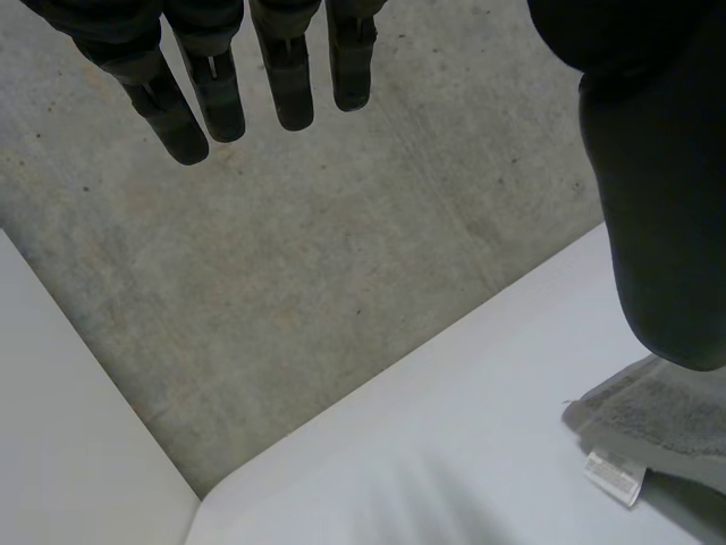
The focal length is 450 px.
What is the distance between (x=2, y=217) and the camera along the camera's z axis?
62.3 cm

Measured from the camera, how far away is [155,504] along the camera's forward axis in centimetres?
56.2

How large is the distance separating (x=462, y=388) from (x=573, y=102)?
534mm

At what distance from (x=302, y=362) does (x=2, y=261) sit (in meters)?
0.426

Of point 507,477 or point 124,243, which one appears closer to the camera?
point 507,477

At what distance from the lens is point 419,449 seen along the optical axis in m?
0.426

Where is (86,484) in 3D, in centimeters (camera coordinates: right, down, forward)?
(-30.1, 22.6, 47.8)

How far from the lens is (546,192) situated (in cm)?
73.1

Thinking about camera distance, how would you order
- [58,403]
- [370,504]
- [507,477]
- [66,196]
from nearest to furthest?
[507,477] < [370,504] < [58,403] < [66,196]

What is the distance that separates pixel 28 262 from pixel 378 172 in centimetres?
52.4

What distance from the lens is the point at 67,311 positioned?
0.640 m

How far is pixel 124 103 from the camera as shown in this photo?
636 mm

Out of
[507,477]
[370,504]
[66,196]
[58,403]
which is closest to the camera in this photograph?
[507,477]

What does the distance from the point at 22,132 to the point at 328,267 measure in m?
0.471

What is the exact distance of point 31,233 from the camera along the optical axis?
62.9 cm

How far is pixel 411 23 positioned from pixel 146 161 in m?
0.451

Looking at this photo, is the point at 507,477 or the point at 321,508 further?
the point at 321,508

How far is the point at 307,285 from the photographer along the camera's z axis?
68.5 centimetres

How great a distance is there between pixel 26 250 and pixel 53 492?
0.361 meters

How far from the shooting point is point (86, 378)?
594 millimetres

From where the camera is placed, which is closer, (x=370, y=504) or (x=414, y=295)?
(x=370, y=504)

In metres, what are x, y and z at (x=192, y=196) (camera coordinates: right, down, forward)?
(-0.253, -0.117, 0.655)

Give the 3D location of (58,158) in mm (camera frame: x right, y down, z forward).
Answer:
(-435, -168, 628)
